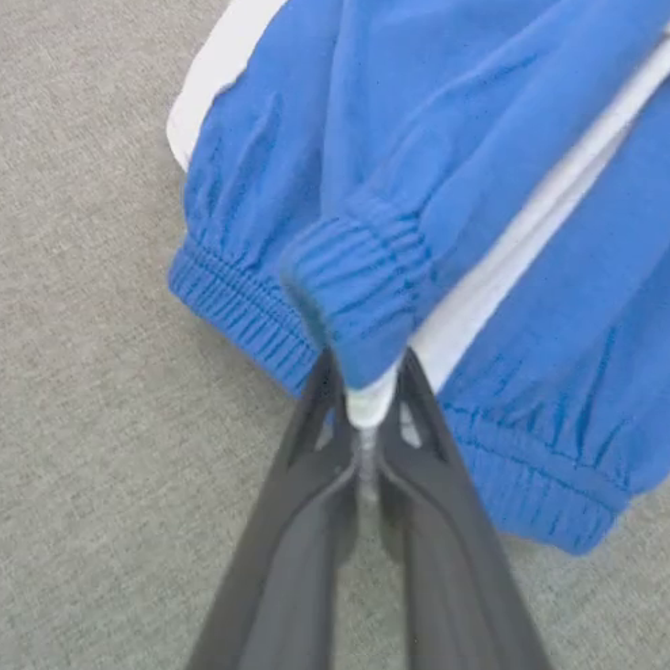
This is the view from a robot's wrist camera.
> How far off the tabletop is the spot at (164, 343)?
0.0cm
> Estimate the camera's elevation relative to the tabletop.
19.5cm
